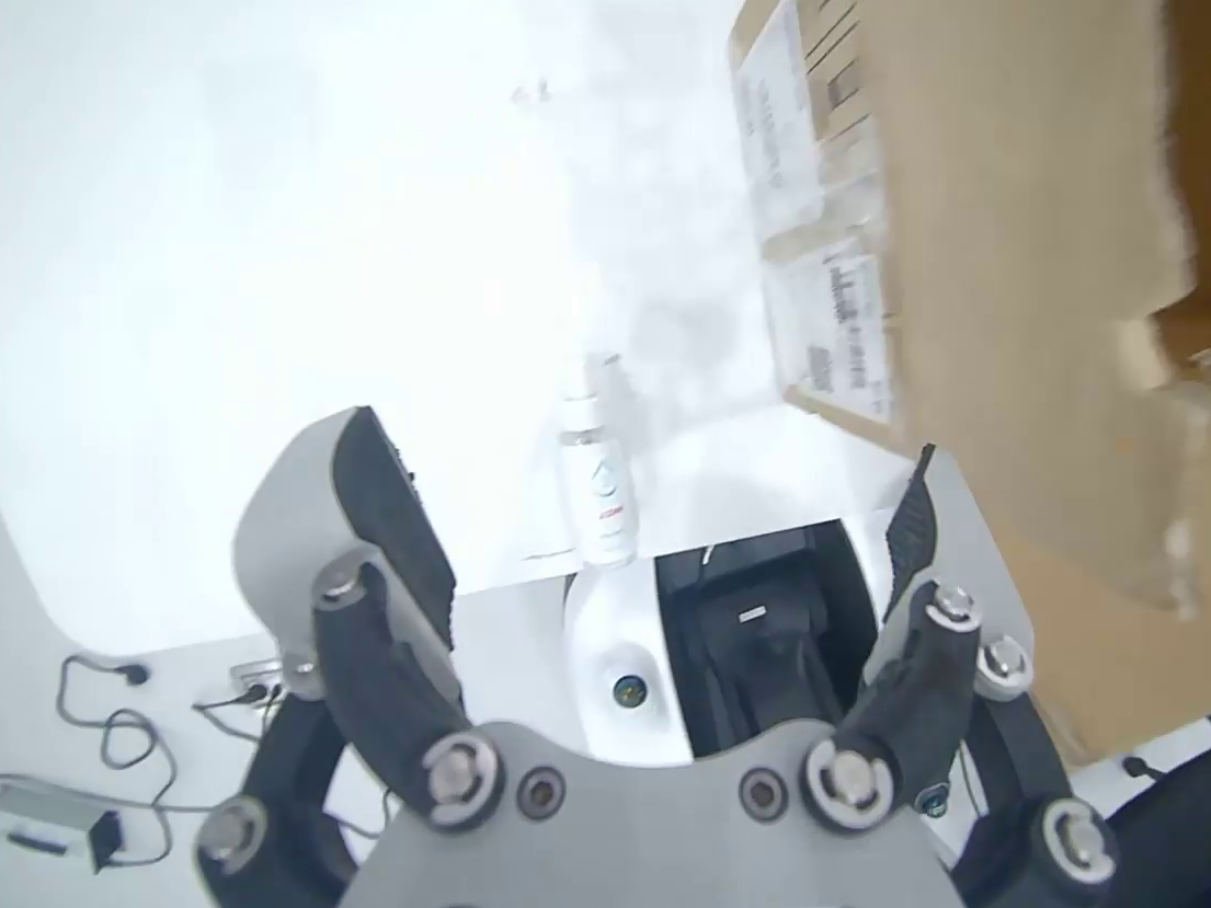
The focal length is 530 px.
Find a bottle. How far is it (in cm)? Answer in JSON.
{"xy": [596, 485], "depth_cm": 33.0}
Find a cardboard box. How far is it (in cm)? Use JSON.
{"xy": [1059, 112], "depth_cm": 9.8}
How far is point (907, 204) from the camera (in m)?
0.16
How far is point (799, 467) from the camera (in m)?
0.39
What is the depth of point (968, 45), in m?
0.12
